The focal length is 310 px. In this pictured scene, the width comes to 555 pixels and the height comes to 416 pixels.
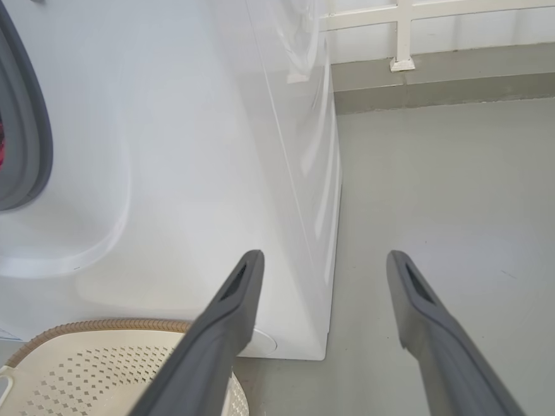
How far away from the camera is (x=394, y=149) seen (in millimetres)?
703

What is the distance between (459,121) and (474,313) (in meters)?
0.517

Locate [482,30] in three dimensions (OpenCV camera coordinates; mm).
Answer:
(582, -509, 800)

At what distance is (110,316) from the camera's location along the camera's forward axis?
387 millimetres

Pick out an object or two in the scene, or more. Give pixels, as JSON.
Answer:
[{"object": "grey ring", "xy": [31, 127]}]

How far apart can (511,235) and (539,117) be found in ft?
1.309

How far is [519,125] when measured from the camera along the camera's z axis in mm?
657

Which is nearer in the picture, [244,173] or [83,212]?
[244,173]

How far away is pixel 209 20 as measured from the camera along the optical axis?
0.136m

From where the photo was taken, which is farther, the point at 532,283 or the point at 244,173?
the point at 532,283

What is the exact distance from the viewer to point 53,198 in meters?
0.274

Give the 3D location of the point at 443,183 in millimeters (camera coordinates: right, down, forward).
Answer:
(339, -50, 595)

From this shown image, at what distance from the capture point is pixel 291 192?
9.41 inches

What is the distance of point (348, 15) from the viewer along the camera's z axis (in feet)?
2.515

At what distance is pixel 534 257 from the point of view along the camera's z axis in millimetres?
436

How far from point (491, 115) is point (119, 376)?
0.919 metres

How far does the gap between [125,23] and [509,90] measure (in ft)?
2.971

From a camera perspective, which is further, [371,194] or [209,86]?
[371,194]
